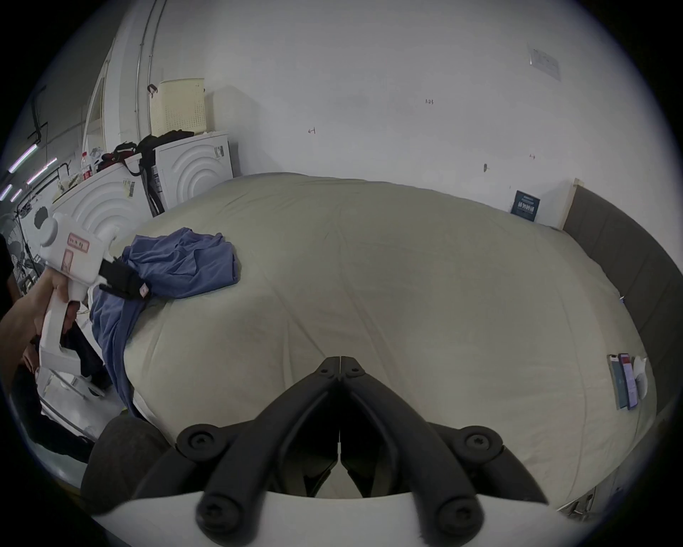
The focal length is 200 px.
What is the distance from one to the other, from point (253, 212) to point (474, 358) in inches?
25.60

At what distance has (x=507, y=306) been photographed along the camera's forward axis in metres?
0.280

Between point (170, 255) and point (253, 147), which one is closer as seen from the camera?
point (170, 255)

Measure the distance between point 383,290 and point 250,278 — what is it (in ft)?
0.752

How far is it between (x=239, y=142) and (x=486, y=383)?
5.696 ft

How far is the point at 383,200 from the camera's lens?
0.672 metres

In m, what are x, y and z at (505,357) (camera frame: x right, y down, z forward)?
(0.231, 0.117, 0.208)

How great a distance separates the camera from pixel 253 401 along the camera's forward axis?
180 mm

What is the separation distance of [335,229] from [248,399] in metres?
0.391

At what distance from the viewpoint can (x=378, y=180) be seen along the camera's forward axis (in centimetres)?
104.0

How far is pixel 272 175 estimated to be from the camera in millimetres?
1018

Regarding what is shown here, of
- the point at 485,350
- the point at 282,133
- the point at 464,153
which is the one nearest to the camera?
the point at 485,350

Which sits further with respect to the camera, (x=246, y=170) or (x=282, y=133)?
(x=246, y=170)

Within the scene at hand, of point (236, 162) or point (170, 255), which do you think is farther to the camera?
point (236, 162)

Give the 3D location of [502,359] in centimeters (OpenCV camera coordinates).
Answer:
(22.4, 11.9, 20.7)

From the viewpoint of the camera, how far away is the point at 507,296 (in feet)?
0.979

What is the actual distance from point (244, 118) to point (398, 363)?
5.331 ft

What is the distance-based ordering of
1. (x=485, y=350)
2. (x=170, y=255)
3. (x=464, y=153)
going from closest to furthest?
1. (x=485, y=350)
2. (x=170, y=255)
3. (x=464, y=153)

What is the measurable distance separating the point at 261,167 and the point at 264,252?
1.165m

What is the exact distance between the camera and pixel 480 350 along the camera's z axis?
222mm

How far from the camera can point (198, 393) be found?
175 mm

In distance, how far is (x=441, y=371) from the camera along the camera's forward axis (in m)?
0.206

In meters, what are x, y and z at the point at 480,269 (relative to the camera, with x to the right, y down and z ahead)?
(0.294, -0.010, 0.362)
